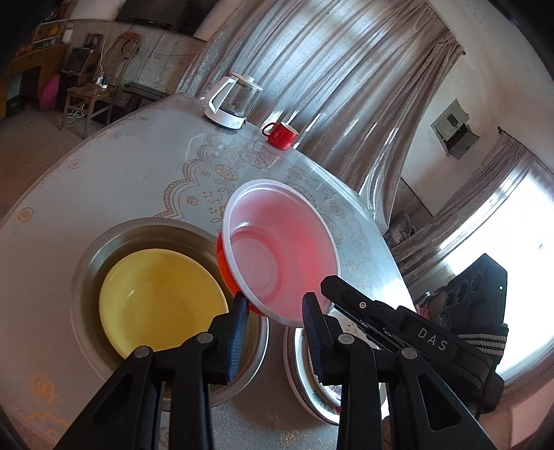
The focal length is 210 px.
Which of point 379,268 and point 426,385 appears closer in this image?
point 426,385

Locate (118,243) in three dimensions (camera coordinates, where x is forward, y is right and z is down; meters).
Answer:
(0.151, -0.138, 0.001)

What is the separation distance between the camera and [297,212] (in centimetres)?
18.8

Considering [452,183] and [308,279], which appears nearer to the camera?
[308,279]

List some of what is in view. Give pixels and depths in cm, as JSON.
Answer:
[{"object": "yellow bowl", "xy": [159, 301], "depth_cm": 17.8}]

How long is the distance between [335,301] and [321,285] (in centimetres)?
1.8

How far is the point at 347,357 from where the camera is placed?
68 mm

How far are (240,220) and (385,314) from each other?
128mm

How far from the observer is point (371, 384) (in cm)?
5.1

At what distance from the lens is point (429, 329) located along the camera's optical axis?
88mm

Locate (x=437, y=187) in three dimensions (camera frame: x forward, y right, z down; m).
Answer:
(2.255, 2.252, -0.755)

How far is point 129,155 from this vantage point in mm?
279

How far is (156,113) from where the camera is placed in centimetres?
41.3

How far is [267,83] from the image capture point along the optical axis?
1.411m

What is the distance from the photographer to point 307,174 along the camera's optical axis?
2.357 feet

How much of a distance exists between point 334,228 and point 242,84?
1.632 feet

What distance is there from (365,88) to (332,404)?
6.795 feet

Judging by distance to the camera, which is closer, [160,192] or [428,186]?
[160,192]
